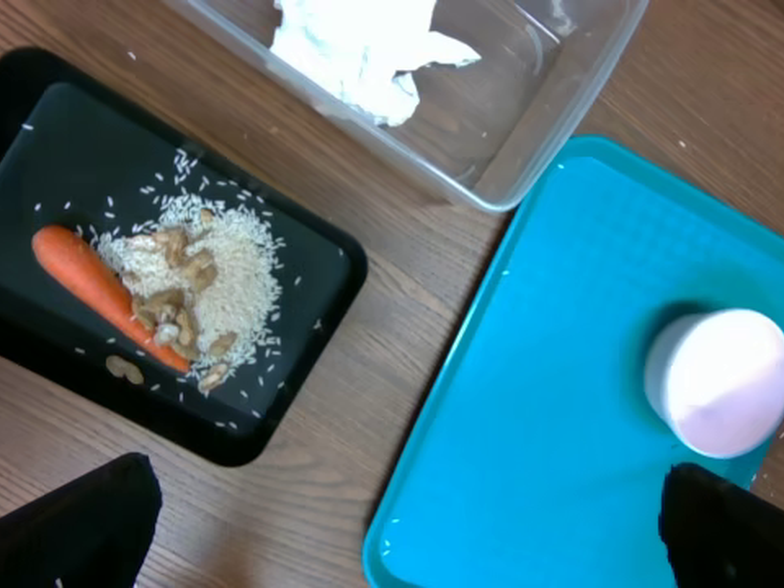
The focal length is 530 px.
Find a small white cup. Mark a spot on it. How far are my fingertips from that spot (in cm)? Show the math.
Where the fingertips would meet: pixel (408, 483), depth: about 9.5 cm
Small white cup: pixel (721, 361), depth: about 42.7 cm
Forward = object depth - fingertip depth = 42.7 - 9.5 = 33.2 cm
Right of the fingertips: about 25.0 cm
Down from the fingertips: about 2.0 cm
Straight-line distance = sqrt(forward^2 + right^2 + down^2) = sqrt(33.2^2 + 25.0^2 + 2.0^2) = 41.6 cm
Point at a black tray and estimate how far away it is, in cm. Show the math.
Pixel: (53, 146)
Edges: (52, 379), (196, 143)
Span in the image = sqrt((196 - 52)^2 + (379 - 143)^2) = 276 px
Actual span: about 19.9 cm
Distance from the camera = focal length * actual span / span in the image = 530 * 19.9 / 276 = 38.2 cm
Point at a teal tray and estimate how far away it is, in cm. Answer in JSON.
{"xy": [520, 505], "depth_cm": 45.2}
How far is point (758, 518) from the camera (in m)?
0.072
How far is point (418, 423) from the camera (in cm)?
42.4
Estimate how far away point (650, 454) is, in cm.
46.8
